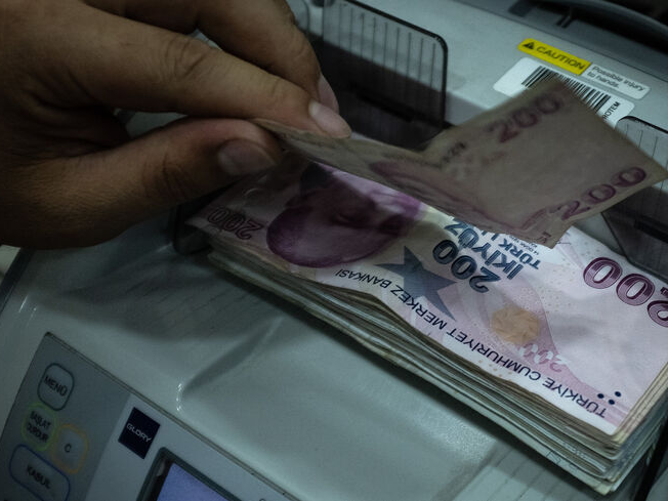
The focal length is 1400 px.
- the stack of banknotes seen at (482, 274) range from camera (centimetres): 46
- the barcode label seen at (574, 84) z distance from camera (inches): 19
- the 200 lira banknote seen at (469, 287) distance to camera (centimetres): 46
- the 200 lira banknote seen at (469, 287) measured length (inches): 6
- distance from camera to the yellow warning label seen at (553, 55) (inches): 20
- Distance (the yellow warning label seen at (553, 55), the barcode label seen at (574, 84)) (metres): 0.02
